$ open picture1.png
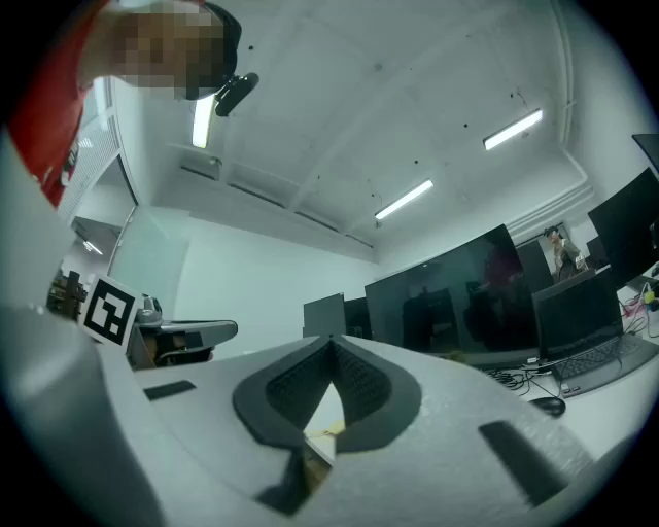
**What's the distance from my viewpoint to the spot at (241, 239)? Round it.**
Roughly 2.4 meters.

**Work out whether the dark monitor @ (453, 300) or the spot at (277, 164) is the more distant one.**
The spot at (277, 164).

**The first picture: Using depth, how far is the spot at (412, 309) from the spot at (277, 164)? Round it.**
Roughly 3.0 meters.

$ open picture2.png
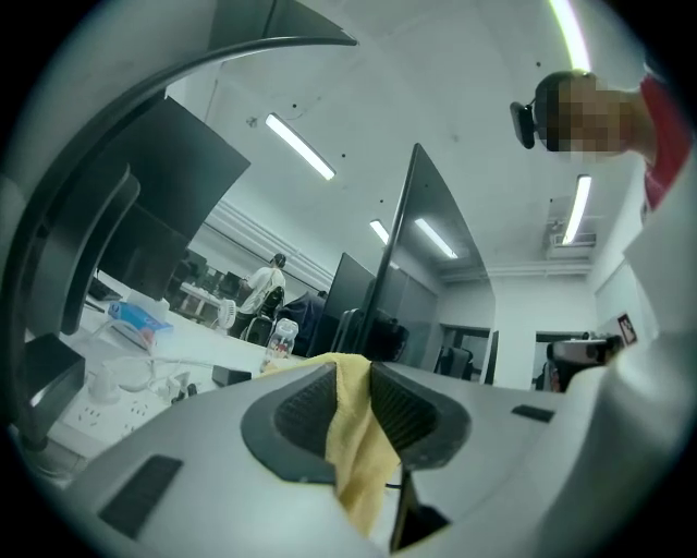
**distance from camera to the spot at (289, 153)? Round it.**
Roughly 2.4 meters.

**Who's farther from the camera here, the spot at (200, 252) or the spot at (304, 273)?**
The spot at (304, 273).

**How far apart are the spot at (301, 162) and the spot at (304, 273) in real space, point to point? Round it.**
Roughly 2.2 meters.

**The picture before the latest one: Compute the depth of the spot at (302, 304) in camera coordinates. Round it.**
Roughly 2.6 meters.

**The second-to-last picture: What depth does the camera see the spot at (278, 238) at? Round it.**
Roughly 2.9 meters.

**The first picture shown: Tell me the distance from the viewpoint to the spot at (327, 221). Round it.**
Roughly 3.9 meters.

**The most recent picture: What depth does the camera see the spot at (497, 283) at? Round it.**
Roughly 2.8 meters.

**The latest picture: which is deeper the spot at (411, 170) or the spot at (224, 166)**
The spot at (224, 166).

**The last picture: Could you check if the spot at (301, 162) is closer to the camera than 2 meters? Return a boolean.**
False

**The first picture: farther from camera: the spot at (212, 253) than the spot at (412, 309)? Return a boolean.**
True

